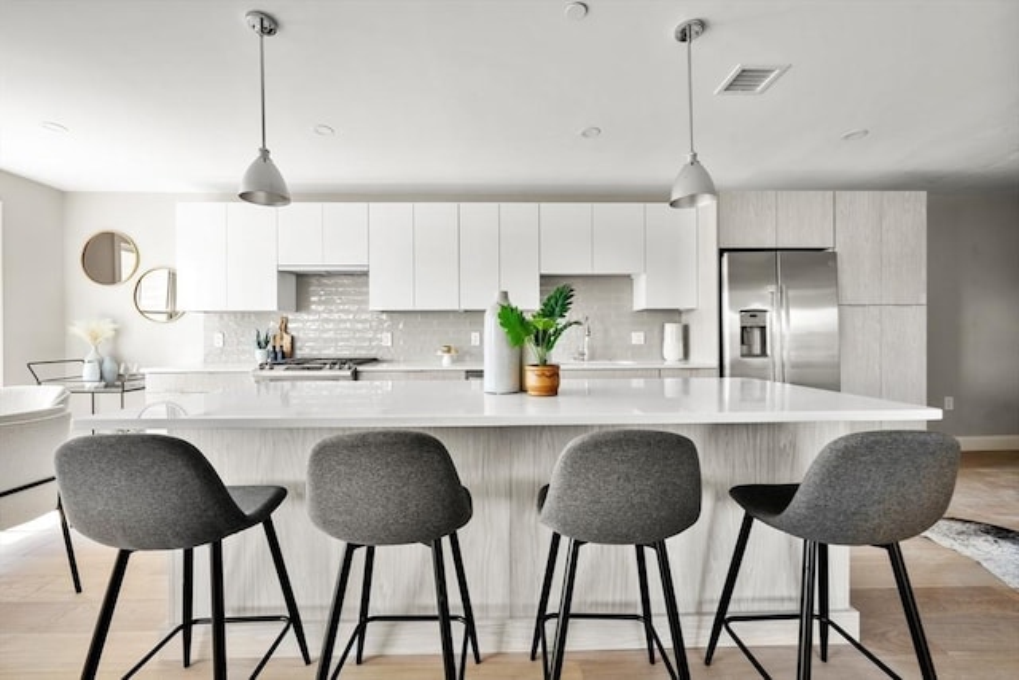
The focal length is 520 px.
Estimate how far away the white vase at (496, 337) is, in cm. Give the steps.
Edge pixels: (501, 290), (502, 394)
Real size ≈ 39.3 cm
Apparent size = √((502 − 501)² + (394 − 290)²) = 104 px
Distance from the camera = focal length × real size / apparent size = 520 × 39.3 / 104 = 196.5 cm
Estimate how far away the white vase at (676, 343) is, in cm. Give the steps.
Edge pixels: (674, 322), (674, 363)
Real size ≈ 34.0 cm
Apparent size = 363 − 322 = 41 px
Distance from the camera = focal length × real size / apparent size = 520 × 34.0 / 41 = 431.2 cm
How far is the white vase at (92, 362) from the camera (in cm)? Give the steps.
Edge pixels: (92, 346), (91, 382)
Real size ≈ 26.9 cm
Apparent size = √((92 − 91)² + (382 − 346)²) = 36 px
Distance from the camera = focal length × real size / apparent size = 520 × 26.9 / 36 = 388.6 cm
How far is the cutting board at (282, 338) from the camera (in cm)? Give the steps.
Edge pixels: (280, 316), (285, 359)
Real size ≈ 37.4 cm
Apparent size = √((285 − 280)² + (359 − 316)²) = 43 px
Distance from the camera = focal length × real size / apparent size = 520 × 37.4 / 43 = 452.3 cm
